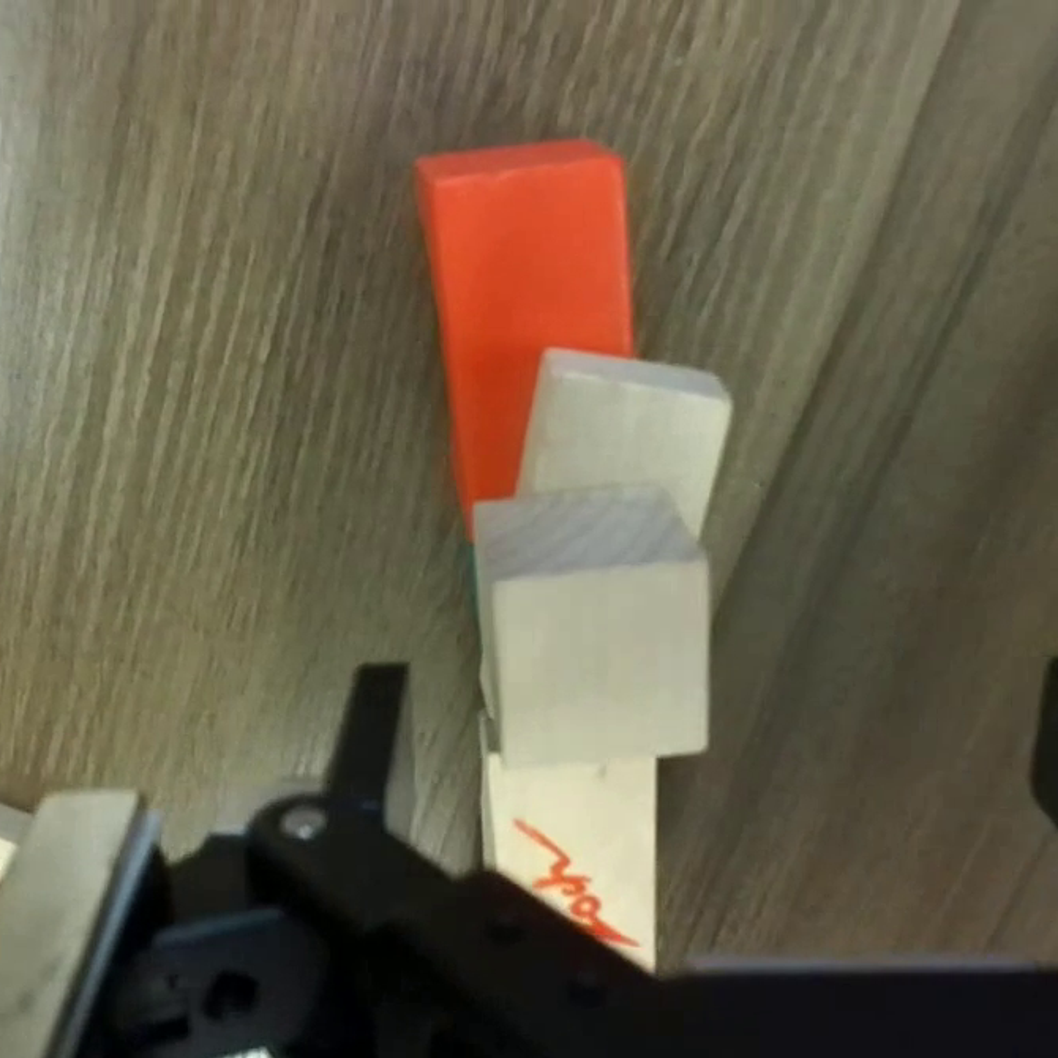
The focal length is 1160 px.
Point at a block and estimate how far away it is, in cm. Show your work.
Pixel: (521, 202)
Endpoints: (441, 339), (630, 315)
Apparent size = √((630 − 441)² + (339 − 315)²) = 191 px
Physical size ≈ 3.0 cm
Distance = focal length × physical size / apparent size = 1160 × 3.0 / 191 = 18.2 cm
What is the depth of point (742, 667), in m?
0.248
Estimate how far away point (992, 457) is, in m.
0.234
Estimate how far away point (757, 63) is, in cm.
19.5
